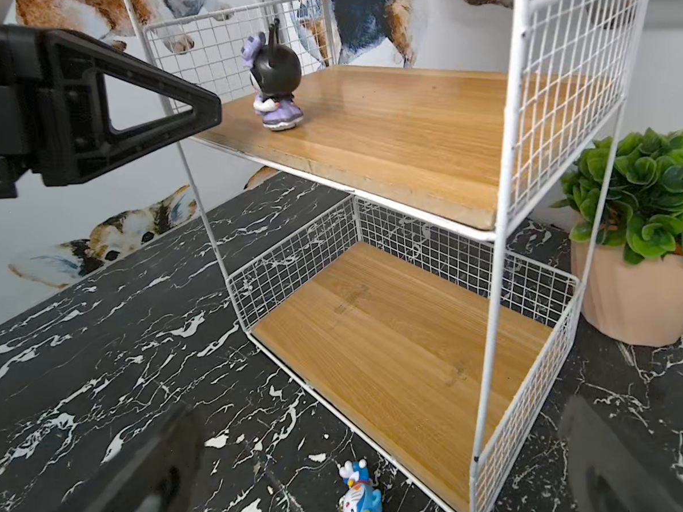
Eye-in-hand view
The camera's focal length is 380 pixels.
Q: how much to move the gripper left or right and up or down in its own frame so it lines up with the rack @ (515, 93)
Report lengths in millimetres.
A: Go 40 mm right and 63 mm up.
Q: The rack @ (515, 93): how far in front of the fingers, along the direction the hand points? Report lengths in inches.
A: 2.3 in ahead.
